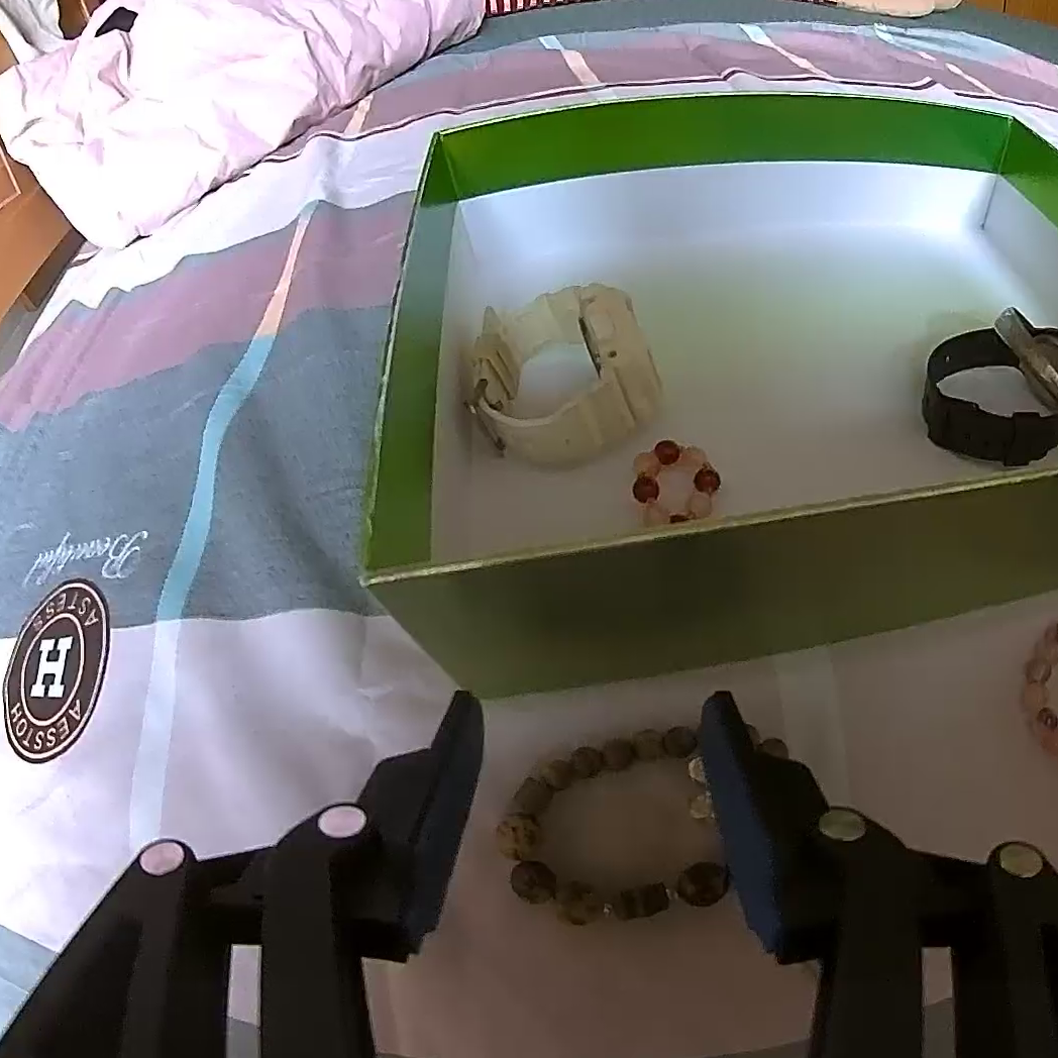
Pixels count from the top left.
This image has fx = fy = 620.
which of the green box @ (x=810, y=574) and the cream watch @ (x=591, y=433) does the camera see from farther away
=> The cream watch.
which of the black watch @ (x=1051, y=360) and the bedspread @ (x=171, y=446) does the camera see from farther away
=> The bedspread.
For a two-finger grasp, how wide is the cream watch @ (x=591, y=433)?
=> Just about 5.9 cm.
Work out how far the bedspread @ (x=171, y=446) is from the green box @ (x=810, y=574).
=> About 26.8 cm.
